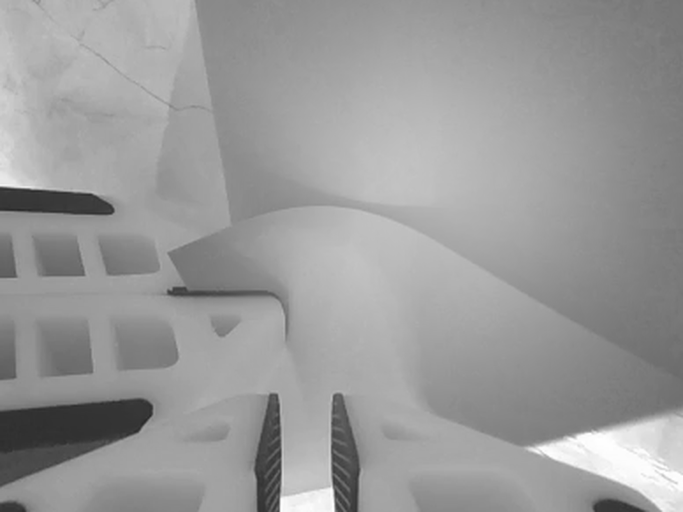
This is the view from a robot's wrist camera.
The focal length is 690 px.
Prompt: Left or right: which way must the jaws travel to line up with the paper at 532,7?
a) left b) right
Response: b

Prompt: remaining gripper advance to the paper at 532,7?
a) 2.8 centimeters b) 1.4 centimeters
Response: b

